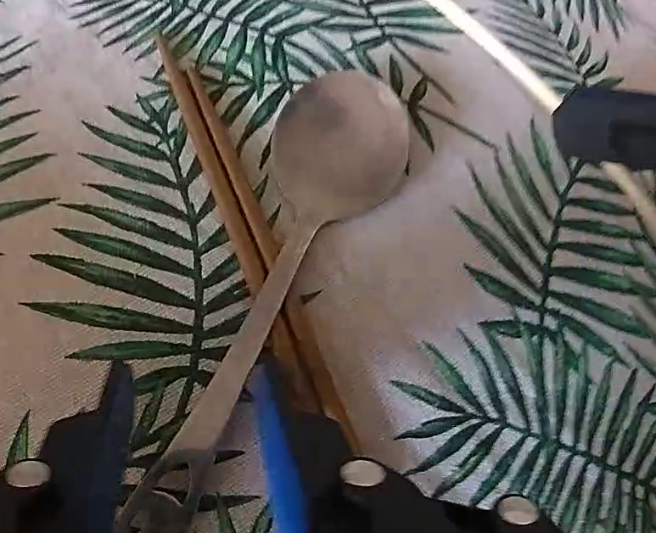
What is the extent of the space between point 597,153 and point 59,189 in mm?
165

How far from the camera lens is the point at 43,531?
62mm

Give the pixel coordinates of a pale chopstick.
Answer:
[452, 11]

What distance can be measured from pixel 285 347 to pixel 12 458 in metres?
0.08

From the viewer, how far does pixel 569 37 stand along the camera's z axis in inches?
9.13

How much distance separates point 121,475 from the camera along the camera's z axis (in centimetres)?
8.1

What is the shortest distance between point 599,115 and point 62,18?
0.675 ft

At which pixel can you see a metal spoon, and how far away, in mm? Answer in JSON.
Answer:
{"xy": [336, 147], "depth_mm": 155}

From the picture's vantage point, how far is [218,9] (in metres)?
0.20

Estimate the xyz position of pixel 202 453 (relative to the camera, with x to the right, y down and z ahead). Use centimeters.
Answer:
(-3.0, 4.7, 12.3)

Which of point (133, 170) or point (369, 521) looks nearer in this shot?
point (369, 521)

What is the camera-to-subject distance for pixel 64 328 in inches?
5.08

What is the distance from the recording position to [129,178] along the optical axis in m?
0.15

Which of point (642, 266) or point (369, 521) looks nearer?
point (369, 521)

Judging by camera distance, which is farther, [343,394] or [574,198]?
[574,198]

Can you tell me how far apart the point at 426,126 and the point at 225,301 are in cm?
9.7

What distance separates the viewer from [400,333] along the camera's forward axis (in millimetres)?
147

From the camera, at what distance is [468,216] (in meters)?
0.17

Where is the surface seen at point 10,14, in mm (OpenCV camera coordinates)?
(-135, -114, 180)
